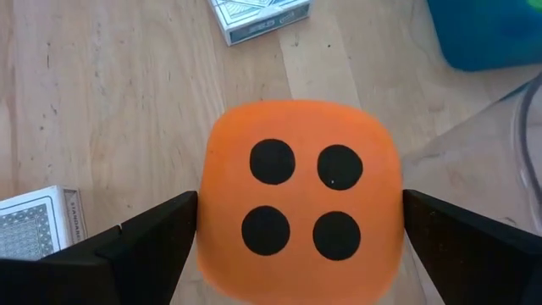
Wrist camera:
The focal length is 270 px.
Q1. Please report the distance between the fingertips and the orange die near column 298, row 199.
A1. approx 0.013 m

